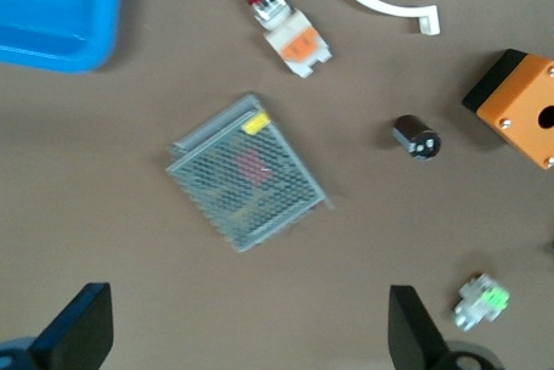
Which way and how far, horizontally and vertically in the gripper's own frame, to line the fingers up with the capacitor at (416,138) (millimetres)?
You'd move 131 millimetres to the right and 35 millimetres up.
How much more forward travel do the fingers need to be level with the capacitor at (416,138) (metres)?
0.259 metres more.
